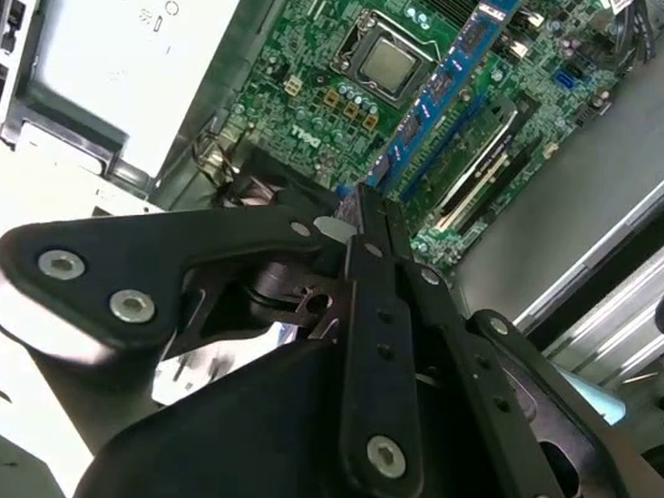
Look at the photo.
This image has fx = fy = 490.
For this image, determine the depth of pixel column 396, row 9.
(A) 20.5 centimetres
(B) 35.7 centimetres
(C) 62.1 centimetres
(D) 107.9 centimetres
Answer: B
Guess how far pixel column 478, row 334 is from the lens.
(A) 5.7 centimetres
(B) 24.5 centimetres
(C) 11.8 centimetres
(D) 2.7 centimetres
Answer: C
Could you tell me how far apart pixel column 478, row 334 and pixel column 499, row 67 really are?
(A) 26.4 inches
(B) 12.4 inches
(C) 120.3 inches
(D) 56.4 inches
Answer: B
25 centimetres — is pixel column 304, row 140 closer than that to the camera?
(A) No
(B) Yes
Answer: A
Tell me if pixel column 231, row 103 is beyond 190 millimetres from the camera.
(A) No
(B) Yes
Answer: B
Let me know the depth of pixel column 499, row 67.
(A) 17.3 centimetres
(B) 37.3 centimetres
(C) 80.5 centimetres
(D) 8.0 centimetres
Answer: B
